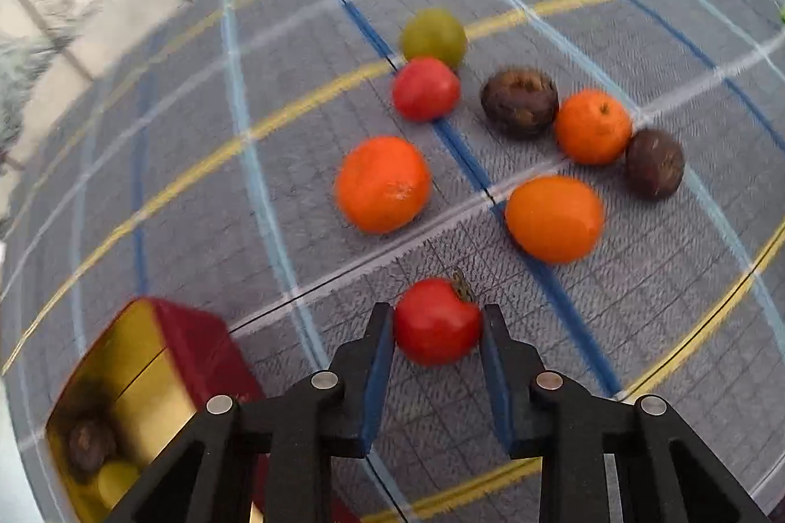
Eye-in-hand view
Question: If you convert top-origin pixel y to y-up coordinates using y' = height - y, which has the larger y', the dark brown fruit @ (x=520, y=96) or the red tomato-like fruit @ (x=438, y=329)?
Answer: the dark brown fruit

Question: If I poke the dark brown fruit @ (x=520, y=96) on its left side, will it slide toward the centre of the photo?
Answer: no

